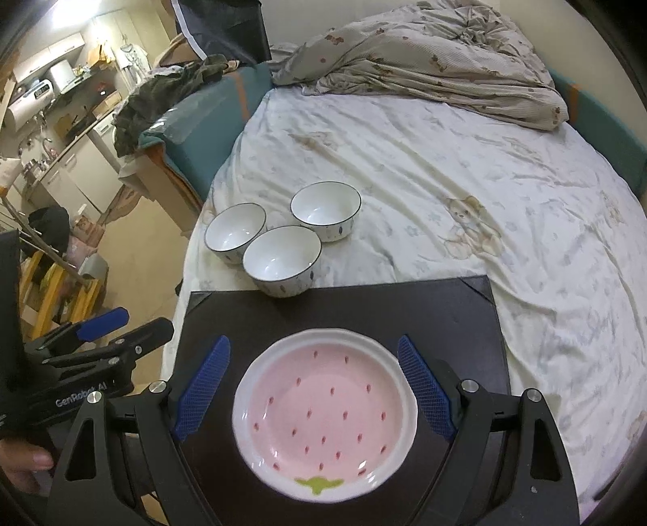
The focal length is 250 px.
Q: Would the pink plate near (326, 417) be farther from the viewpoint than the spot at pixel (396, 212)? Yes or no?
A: no
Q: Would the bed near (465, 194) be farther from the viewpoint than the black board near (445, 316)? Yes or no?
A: yes
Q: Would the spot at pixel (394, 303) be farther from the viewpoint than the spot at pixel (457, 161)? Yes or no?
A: no
